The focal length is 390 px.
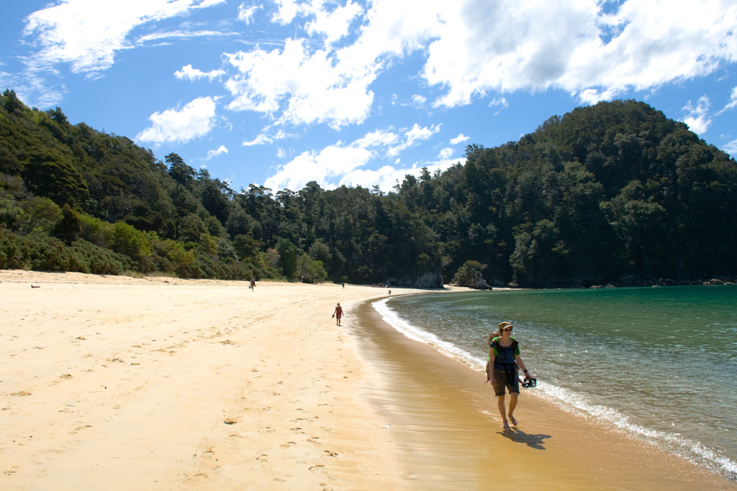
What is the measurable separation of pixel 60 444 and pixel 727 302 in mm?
49253

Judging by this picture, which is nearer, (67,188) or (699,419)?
(699,419)

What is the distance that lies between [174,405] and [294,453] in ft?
6.60

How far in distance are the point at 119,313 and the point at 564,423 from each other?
13.2 metres

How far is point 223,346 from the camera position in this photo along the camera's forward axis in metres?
9.62

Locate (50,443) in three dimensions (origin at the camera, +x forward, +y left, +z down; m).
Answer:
(3.73, 3.01, 1.88)

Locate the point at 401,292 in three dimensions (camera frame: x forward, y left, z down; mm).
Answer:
(69938, -5933, 8293)

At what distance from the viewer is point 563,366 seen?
10398mm

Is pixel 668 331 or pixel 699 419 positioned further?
pixel 668 331

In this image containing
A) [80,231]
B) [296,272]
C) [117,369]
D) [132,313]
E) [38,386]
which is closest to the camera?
[38,386]

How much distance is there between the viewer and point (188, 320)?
13.3 m

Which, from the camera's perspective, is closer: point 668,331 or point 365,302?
point 668,331

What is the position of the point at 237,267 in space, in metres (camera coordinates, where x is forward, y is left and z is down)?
(51.56, 17.17, 2.82)

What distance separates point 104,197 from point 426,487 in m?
57.3

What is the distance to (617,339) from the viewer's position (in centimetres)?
1509

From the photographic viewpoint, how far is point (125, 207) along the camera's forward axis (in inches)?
1972

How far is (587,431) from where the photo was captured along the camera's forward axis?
6.01 m

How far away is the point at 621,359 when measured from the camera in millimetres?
11430

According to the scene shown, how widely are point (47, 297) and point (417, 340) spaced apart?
545 inches

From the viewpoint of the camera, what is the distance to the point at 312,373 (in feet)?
26.8

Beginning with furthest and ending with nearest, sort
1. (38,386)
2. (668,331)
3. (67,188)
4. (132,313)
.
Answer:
(67,188)
(668,331)
(132,313)
(38,386)

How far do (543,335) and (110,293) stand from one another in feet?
64.2

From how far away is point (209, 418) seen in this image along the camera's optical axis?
4930 millimetres
